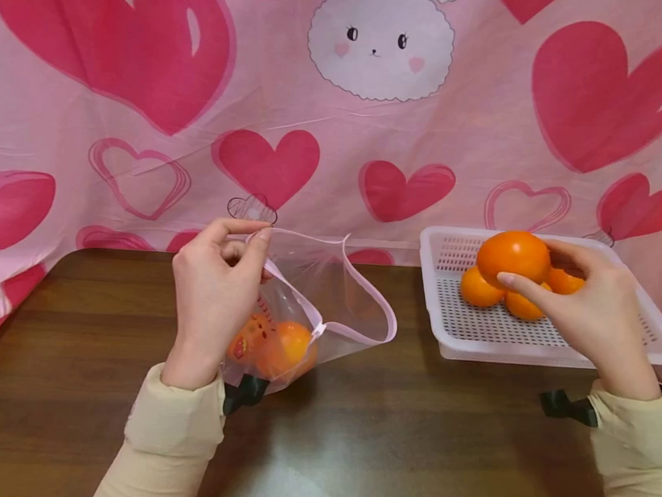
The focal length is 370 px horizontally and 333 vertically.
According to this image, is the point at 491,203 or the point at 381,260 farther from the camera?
the point at 381,260

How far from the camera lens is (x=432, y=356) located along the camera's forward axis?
569 mm

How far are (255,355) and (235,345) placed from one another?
0.062 metres

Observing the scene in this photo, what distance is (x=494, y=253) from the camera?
1.312 ft

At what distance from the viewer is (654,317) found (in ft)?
1.652

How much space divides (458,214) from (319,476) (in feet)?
1.525

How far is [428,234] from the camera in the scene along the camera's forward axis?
24.41 inches

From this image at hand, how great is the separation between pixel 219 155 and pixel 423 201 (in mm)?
326

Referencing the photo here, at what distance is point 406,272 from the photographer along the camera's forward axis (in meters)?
0.713

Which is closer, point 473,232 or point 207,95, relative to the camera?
point 207,95

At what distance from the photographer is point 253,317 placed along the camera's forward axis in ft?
1.439

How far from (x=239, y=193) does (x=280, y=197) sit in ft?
0.224

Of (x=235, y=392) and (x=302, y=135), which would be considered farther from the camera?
(x=302, y=135)

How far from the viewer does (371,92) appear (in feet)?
1.560

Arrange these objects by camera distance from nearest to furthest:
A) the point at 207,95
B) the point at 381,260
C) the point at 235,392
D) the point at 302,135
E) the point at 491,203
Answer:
the point at 235,392
the point at 207,95
the point at 302,135
the point at 491,203
the point at 381,260

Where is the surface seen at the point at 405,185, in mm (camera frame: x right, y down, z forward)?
(117, -110, 573)

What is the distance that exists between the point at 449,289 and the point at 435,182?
22.1 cm

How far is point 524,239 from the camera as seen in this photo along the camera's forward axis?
39.1cm

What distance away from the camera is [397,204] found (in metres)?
0.602

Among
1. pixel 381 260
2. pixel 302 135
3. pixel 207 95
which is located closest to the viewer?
pixel 207 95

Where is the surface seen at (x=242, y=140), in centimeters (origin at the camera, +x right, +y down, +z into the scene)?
(-12.6, -17.4, 55.4)

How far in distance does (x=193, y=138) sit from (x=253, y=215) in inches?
6.47

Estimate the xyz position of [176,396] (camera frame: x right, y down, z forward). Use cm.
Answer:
(-11.5, 12.4, 29.6)
